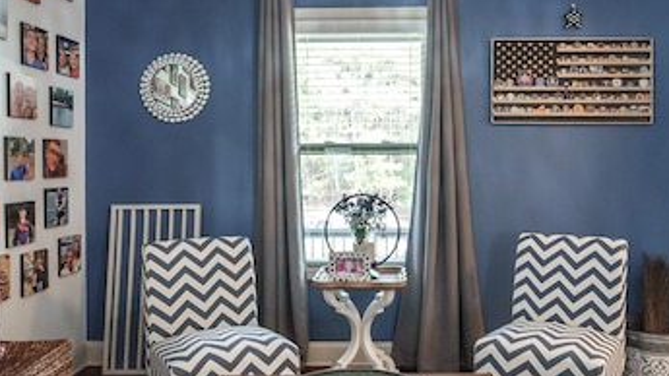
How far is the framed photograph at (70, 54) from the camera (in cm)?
379.3
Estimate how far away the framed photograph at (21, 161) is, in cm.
325.6
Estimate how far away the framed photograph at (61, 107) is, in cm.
371.7
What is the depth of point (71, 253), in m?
3.773
